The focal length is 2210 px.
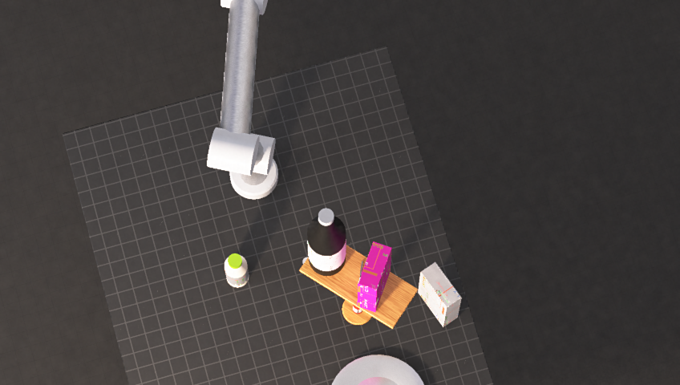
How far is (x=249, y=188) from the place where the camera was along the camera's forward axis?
4777mm

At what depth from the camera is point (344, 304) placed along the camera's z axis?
4.728 metres

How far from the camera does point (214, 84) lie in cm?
568.4

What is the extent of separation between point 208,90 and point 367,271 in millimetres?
1478

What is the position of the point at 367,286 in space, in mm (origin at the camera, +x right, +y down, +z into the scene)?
(54, 184, 4307)

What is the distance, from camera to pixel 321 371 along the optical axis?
15.393 ft

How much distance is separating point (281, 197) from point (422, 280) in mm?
398

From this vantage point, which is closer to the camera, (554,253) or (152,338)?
(152,338)

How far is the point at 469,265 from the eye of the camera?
18.173 ft

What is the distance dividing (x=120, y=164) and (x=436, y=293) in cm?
77.7

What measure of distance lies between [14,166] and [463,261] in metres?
1.164

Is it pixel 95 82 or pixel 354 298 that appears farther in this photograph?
pixel 95 82

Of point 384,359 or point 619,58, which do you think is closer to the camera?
point 384,359

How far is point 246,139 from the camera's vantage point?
4.309m

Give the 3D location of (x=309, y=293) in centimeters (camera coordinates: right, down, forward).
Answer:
(-6.6, 21.6, 474.3)

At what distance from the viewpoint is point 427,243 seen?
188.03 inches

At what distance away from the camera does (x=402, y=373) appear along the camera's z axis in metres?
4.678
